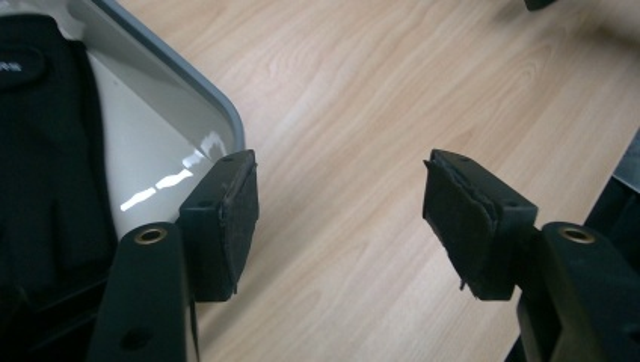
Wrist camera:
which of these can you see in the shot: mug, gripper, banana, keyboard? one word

Gripper

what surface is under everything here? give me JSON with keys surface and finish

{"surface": "tabletop", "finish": "light wood grain"}

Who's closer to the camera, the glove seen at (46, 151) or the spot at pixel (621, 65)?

The closer one is the glove seen at (46, 151).

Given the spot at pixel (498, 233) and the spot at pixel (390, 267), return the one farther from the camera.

The spot at pixel (390, 267).

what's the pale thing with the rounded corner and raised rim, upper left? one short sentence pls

It's a shallow plastic tray or bin.

